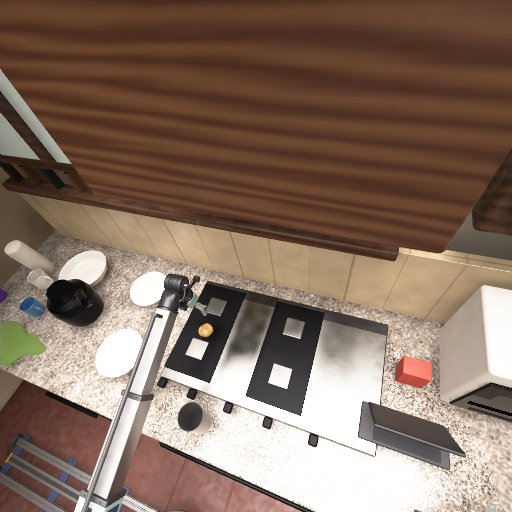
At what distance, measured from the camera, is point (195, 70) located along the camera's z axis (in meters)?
0.472

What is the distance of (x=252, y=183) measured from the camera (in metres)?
0.629

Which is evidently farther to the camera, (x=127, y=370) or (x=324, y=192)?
(x=127, y=370)

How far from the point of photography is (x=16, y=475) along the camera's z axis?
1976 mm

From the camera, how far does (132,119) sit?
59.8 cm

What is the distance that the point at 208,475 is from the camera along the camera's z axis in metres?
1.837

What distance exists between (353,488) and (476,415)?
0.543 metres

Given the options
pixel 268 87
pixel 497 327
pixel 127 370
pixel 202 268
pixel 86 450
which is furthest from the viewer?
pixel 86 450

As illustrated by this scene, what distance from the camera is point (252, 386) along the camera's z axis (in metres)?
1.219

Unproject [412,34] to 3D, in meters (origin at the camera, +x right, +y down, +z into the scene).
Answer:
(0.187, -0.265, 0.348)

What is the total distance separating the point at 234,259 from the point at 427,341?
3.152 feet

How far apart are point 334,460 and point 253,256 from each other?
34.50 inches

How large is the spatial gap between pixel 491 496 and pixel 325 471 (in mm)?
538

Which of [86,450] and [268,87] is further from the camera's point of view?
[86,450]

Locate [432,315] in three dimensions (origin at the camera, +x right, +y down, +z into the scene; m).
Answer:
(0.787, 0.265, 1.294)

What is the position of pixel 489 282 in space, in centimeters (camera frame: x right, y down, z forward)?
(81.9, 9.3, 101.8)

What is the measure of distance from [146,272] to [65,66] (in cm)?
129.0

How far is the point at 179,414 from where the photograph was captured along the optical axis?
1108mm

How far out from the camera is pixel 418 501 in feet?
3.222

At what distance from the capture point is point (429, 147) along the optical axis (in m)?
0.446

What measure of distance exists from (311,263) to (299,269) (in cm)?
8.8

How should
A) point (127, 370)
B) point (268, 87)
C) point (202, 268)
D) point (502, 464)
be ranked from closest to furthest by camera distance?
point (268, 87) → point (502, 464) → point (127, 370) → point (202, 268)

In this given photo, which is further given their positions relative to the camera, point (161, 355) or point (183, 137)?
point (161, 355)
